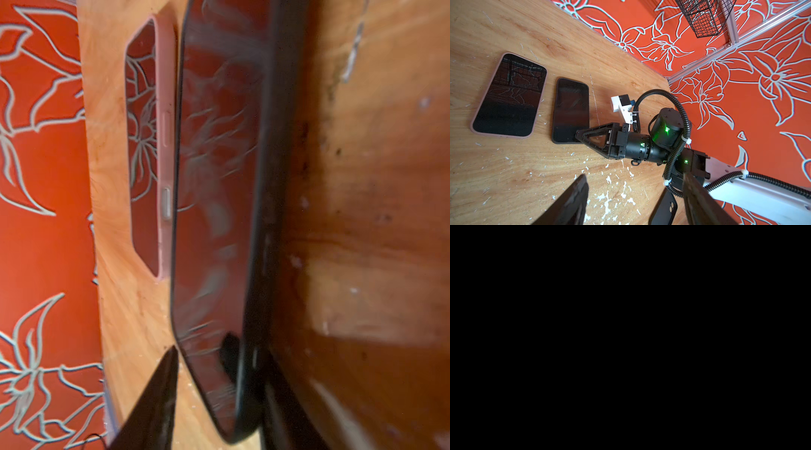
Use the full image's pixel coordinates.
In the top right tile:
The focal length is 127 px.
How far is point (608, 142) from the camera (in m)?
0.25
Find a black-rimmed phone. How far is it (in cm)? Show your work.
Position in the image: (571, 111)
Endpoints: (569, 143), (573, 80)
Size in pixels = √((573 − 569)² + (143 − 80)²) = 63 px
True size ≈ 14.9 cm
Depth = focal length × true size / size in pixels = 127 × 14.9 / 63 = 30.0 cm
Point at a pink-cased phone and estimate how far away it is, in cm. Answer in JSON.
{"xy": [508, 95], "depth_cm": 22.1}
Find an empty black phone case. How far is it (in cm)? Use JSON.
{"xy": [664, 208], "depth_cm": 40.9}
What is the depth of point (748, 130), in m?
0.60
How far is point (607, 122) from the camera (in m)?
0.37
